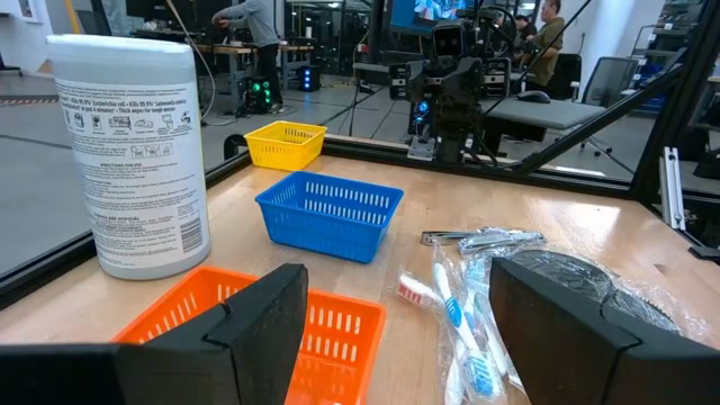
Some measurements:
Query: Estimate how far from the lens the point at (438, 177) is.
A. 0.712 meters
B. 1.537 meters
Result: A.
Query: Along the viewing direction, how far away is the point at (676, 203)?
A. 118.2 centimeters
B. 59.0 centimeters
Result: B.
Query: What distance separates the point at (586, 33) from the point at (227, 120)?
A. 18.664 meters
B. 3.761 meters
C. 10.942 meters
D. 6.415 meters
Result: B.
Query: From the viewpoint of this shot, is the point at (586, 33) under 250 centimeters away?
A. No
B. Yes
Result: A.
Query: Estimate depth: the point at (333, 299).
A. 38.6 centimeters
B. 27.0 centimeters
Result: B.
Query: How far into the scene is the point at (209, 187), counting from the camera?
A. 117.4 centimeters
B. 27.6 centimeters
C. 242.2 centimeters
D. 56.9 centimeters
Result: D.
